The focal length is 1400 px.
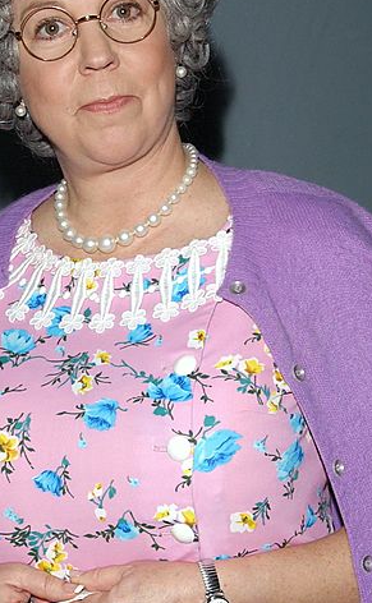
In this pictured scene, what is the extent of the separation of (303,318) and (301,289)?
0.03 m

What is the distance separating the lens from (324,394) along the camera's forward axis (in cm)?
148

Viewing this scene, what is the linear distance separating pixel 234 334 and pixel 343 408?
0.14 meters

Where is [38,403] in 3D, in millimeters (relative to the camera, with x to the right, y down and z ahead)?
(-163, 112, 1542)

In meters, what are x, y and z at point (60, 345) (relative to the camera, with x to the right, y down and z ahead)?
(-0.14, 0.05, 1.58)

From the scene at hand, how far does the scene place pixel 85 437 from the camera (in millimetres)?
1500

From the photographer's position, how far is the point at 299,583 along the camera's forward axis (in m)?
1.48

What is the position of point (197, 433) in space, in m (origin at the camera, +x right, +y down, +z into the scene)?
(0.01, 0.14, 1.47)

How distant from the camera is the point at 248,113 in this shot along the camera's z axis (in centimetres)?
293

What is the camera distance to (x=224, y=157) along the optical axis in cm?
294

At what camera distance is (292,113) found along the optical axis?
9.73 ft

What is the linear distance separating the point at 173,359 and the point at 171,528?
18 cm

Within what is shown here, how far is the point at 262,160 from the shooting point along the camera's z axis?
9.68ft

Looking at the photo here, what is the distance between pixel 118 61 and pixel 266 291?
317 millimetres

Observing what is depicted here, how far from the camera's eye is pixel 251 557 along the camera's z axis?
4.84ft

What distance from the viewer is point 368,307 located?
151 centimetres

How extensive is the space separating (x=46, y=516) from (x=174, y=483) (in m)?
0.16

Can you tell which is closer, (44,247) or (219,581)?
(219,581)

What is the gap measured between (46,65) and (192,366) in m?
0.41
